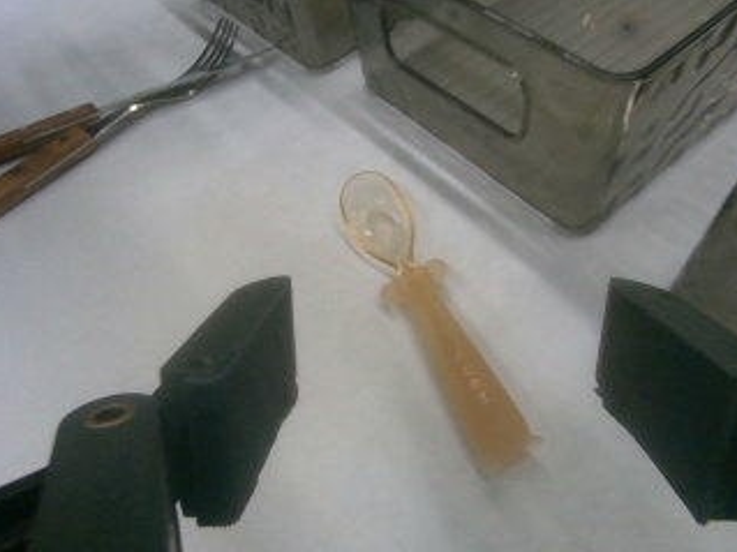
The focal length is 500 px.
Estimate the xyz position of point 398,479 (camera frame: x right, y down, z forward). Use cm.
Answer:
(1.0, 6.7, 16.5)

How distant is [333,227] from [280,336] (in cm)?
13.7

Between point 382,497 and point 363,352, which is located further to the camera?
point 363,352

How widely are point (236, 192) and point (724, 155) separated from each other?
223mm

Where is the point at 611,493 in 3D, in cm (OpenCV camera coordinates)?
(7.6, 6.8, 15.1)

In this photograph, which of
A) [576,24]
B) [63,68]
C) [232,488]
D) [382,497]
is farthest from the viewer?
[63,68]

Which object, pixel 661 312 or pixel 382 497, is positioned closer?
pixel 661 312

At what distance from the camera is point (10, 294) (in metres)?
0.237

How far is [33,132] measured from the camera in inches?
11.20

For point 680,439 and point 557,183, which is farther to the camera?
point 557,183

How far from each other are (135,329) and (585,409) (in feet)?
0.588

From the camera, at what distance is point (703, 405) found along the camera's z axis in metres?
0.070

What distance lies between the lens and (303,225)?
0.751 ft

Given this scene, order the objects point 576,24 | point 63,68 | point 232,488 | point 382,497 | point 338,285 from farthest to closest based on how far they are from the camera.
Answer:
point 63,68, point 576,24, point 338,285, point 382,497, point 232,488

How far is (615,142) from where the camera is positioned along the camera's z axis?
0.158 meters

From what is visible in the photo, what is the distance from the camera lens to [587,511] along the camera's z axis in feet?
0.489

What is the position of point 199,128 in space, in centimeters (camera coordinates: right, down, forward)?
(-9.1, -8.0, 27.7)

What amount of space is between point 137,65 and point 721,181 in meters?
0.330

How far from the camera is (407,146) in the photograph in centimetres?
24.4

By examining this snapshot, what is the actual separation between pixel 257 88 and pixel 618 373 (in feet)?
0.842

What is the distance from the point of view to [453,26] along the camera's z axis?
0.593ft

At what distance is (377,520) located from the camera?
159 mm

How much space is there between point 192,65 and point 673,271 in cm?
28.3
